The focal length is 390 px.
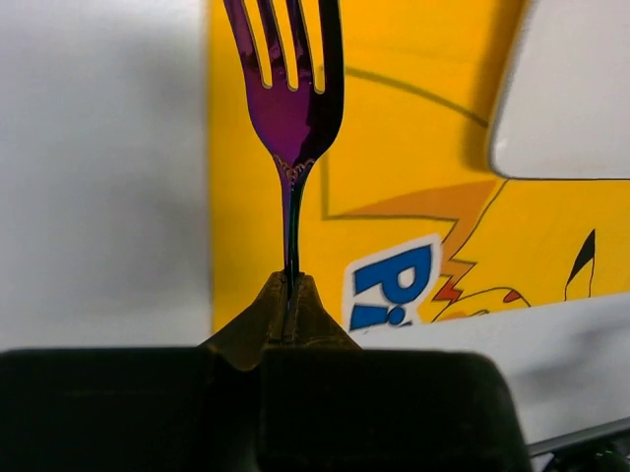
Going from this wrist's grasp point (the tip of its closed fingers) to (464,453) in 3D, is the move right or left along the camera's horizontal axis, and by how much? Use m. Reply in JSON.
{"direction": "right", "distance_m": 0.017}

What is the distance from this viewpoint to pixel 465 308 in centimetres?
34.0

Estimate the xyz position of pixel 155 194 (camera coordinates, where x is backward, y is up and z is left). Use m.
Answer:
(-0.213, 0.025, 0.084)

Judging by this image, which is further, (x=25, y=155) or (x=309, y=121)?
(x=25, y=155)

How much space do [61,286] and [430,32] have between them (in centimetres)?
25.6

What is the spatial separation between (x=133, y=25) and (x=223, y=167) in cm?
7.8

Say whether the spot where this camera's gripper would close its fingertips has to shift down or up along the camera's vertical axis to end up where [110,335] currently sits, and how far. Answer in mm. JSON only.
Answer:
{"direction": "down", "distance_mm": 45}

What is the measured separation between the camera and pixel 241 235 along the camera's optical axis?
0.239 meters

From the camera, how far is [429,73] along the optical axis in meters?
0.225

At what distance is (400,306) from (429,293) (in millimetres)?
28

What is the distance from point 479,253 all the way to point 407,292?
0.068 meters

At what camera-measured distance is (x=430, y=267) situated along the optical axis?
30.4cm

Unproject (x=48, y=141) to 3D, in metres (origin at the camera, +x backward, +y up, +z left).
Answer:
(-0.186, 0.048, 0.126)

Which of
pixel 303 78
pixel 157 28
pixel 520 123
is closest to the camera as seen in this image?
pixel 303 78

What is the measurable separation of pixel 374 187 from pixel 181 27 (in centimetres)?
14.1

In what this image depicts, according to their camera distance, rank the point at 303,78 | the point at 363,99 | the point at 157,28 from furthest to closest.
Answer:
the point at 363,99, the point at 157,28, the point at 303,78

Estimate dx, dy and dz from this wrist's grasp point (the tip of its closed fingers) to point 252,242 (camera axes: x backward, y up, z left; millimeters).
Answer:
(-94, 15, 29)

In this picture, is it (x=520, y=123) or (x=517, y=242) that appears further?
(x=517, y=242)

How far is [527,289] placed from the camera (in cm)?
35.7

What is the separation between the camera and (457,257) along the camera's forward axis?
12.05 inches

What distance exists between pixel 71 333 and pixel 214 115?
16.2 cm

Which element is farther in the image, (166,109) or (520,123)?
(520,123)

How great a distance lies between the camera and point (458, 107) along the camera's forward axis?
0.242 m

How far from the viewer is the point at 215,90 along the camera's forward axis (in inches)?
7.75

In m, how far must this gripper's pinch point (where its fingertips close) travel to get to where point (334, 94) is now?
0.071

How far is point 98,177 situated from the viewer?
0.201 meters

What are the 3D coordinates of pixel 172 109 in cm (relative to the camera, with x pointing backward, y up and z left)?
(-19.6, 6.6, 6.9)
